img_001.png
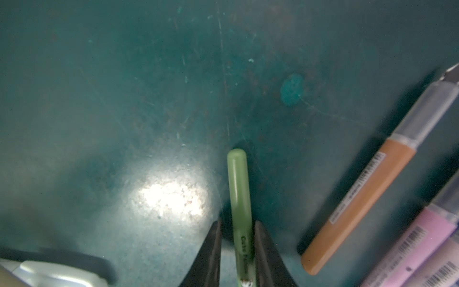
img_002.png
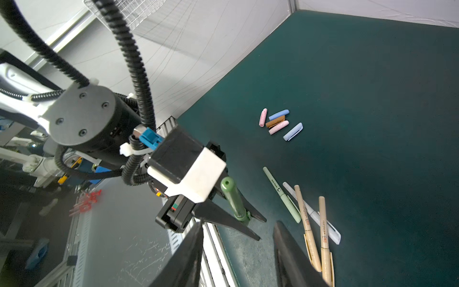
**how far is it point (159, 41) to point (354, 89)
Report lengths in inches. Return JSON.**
{"estimate_in": 25.1}

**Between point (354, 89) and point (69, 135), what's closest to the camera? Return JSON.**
{"estimate": "point (69, 135)"}

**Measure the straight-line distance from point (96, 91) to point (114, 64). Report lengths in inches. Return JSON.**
{"estimate_in": 21.0}

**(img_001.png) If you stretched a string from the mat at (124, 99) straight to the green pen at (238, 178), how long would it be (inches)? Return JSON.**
{"estimate_in": 3.0}

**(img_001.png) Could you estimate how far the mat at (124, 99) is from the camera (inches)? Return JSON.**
{"estimate_in": 3.6}

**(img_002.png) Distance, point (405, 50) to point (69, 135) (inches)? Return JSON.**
{"estimate_in": 25.9}

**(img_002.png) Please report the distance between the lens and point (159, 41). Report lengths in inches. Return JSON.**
{"estimate_in": 22.7}

